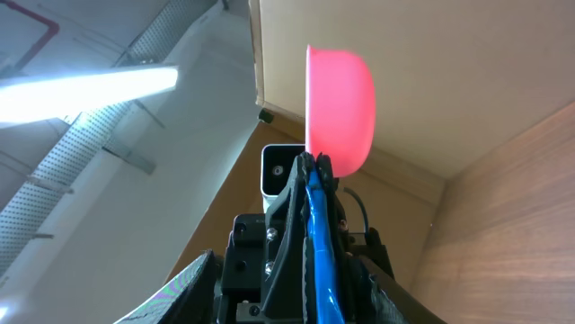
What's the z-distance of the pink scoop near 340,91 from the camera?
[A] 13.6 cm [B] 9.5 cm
[A]
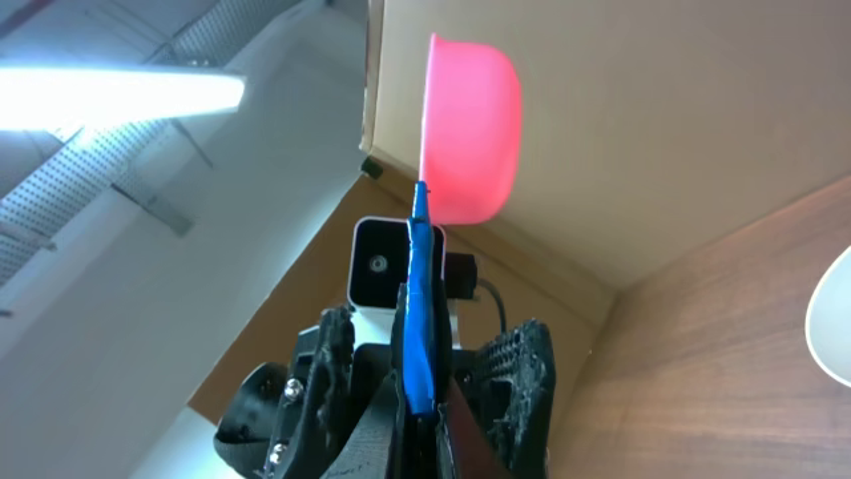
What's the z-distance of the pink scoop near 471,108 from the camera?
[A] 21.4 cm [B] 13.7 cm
[B]
